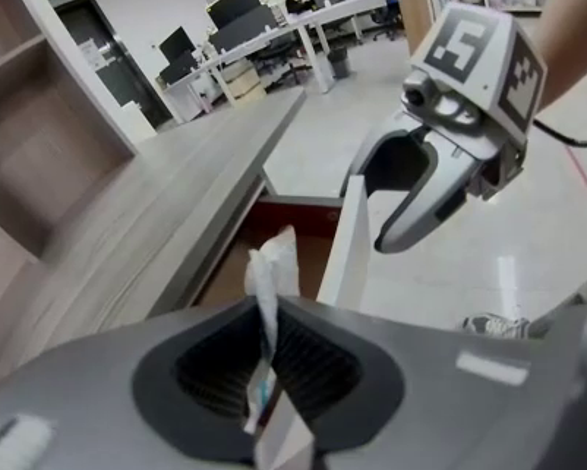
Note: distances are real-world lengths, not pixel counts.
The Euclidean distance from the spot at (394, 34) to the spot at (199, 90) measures 3.31 meters.
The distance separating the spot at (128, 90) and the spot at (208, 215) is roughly 3.63 meters.
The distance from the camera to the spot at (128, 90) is 2.13 meters.
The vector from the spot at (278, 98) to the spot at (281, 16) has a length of 2.16 meters.
